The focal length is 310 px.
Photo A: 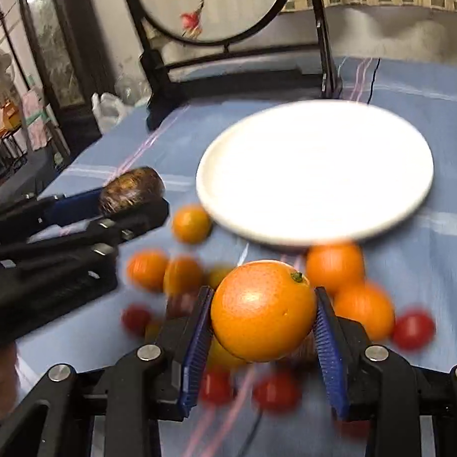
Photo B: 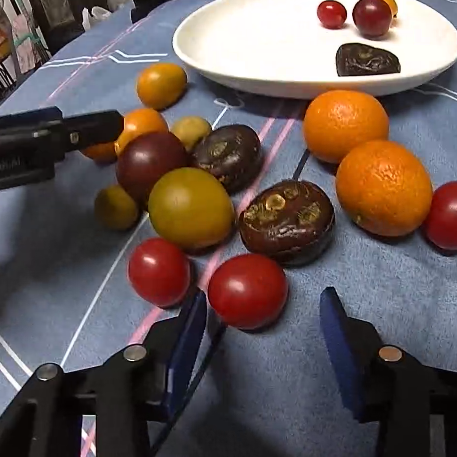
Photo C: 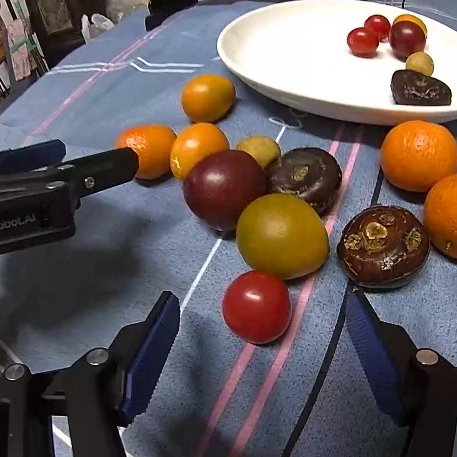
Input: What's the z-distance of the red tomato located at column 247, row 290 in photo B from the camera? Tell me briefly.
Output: Somewhere near 10.9cm.
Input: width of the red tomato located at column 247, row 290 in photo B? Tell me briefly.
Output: Roughly 3.0cm.
